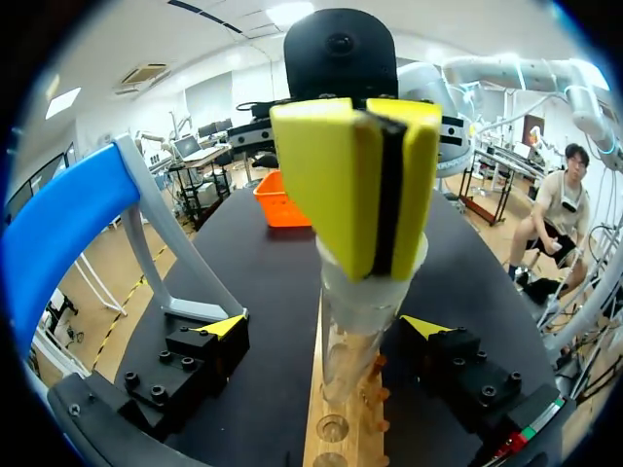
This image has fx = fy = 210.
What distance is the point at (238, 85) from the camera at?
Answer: Around 3.842 metres.
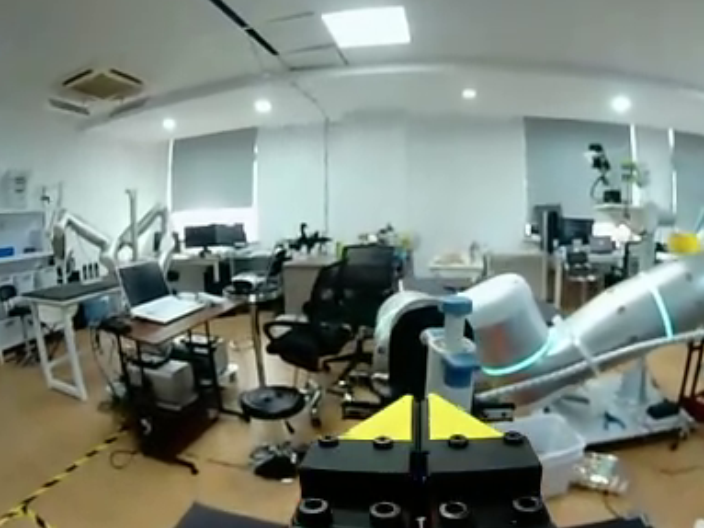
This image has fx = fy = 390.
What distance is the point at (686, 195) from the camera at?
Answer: Around 4.084 metres.
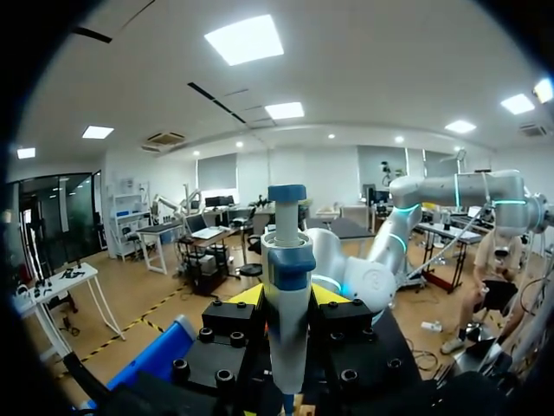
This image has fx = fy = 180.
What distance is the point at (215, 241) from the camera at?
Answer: Around 1.996 metres.
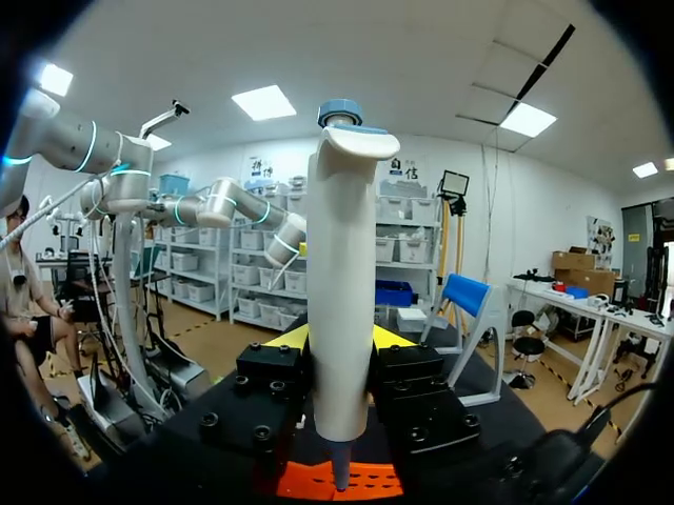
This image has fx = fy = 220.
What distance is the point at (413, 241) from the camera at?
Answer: Around 2.022 metres.
